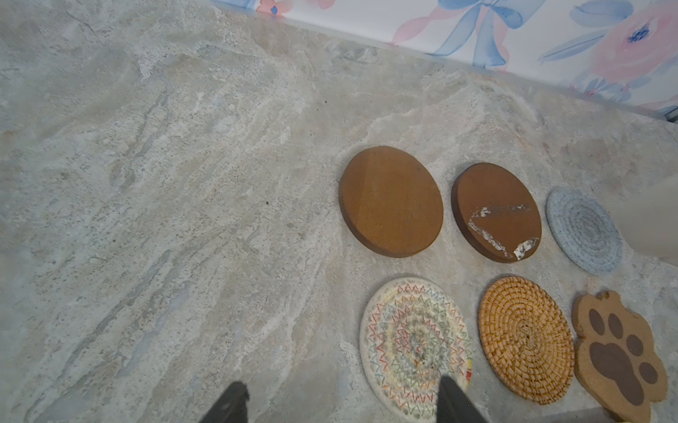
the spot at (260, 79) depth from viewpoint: 32 cm.
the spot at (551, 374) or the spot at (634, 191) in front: The spot at (551, 374).
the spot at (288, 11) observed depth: 39 cm.
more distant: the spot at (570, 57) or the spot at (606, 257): The spot at (570, 57).
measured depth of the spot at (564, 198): 39 cm.
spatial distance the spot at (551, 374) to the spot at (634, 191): 33 cm.
